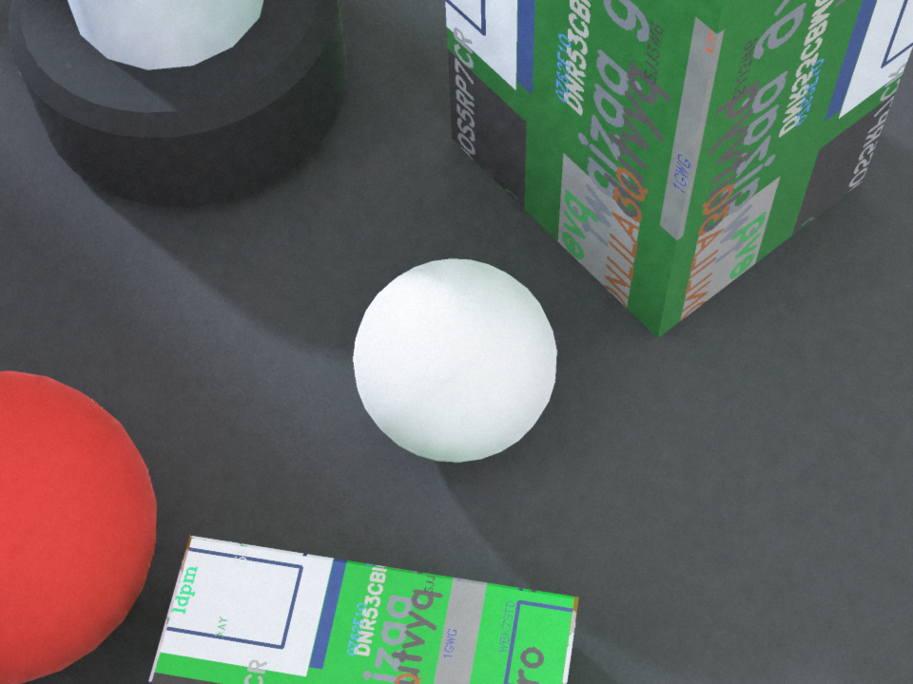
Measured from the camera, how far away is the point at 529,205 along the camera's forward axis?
0.346 m

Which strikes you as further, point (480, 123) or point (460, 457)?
point (480, 123)

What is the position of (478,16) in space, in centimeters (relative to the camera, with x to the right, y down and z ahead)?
(0.5, -6.9, 30.9)

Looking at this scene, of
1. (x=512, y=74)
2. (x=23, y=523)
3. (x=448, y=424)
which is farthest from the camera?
(x=512, y=74)

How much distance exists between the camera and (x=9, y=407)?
10.56 inches

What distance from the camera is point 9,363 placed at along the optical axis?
33.4 centimetres

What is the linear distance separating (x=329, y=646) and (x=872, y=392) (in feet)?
0.448

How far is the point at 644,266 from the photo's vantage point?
31.5 cm

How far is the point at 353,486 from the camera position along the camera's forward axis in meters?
0.316

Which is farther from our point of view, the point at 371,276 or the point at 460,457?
the point at 371,276

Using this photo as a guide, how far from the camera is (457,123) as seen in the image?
0.351 meters

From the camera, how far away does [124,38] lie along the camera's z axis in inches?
12.69

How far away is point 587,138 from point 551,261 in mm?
48

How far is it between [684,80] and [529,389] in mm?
71

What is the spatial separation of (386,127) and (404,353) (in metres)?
0.095

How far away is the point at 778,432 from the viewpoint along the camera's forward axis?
12.60 inches

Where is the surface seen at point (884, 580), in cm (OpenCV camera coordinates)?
(8.9, 5.0, 30.3)

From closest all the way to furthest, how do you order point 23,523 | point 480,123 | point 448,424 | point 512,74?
1. point 23,523
2. point 448,424
3. point 512,74
4. point 480,123

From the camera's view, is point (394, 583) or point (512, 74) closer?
point (394, 583)

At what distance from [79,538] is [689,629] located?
12.4 cm

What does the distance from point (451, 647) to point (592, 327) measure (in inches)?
3.73

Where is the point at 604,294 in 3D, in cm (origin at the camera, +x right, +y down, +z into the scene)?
(3.4, -1.1, 33.9)

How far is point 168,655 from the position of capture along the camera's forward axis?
10.60 inches
